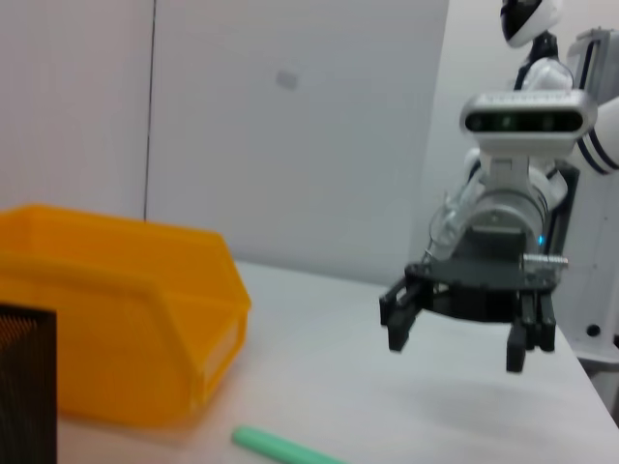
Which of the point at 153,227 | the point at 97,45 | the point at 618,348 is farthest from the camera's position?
the point at 618,348

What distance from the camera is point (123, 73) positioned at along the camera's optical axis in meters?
0.782

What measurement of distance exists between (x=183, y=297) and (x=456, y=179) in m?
2.006

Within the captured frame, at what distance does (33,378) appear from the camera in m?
0.326

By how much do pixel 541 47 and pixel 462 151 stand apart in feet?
1.635

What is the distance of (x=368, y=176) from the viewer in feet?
2.701

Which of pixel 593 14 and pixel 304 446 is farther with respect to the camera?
pixel 593 14

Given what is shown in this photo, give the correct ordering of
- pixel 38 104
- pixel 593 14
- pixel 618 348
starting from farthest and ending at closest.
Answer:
pixel 593 14 > pixel 618 348 > pixel 38 104

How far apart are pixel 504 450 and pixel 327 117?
50.2cm

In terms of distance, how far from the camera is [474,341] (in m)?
0.658

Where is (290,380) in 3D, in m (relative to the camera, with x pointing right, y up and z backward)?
(-0.011, -0.129, -0.524)

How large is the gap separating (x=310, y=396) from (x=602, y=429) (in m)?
0.248

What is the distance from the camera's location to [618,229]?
4.647ft

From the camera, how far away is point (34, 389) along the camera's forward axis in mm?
329

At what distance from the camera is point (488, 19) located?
2.227 m

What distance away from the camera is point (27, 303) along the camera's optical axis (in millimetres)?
411

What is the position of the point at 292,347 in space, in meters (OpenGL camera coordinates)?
(-0.011, -0.113, -0.589)

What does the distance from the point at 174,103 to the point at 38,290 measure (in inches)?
19.75

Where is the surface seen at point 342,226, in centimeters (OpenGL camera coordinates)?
(5.7, 1.2, -84.3)

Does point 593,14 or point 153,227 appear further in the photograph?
point 593,14

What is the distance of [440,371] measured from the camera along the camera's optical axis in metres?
0.574

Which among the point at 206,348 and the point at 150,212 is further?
the point at 150,212

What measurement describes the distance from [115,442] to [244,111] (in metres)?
0.532
